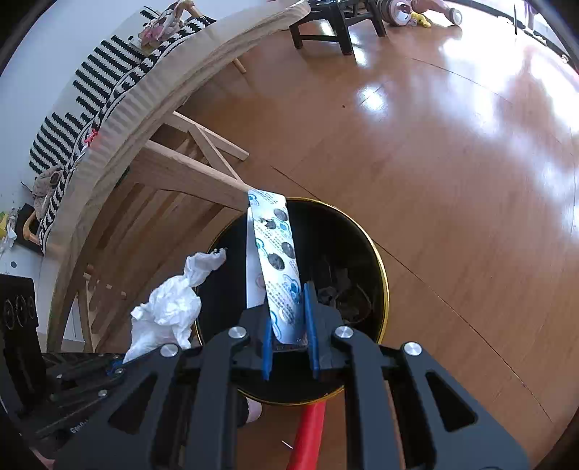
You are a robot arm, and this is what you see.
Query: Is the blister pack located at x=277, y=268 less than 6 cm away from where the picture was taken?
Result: no
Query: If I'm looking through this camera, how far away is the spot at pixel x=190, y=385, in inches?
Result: 2.5 in
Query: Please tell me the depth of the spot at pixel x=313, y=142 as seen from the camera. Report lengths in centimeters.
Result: 65.0 cm
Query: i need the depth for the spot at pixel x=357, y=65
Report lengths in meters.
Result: 0.725 m
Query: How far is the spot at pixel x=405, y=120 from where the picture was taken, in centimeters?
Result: 55.5 cm
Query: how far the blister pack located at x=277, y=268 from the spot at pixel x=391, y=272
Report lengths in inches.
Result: 16.2 in
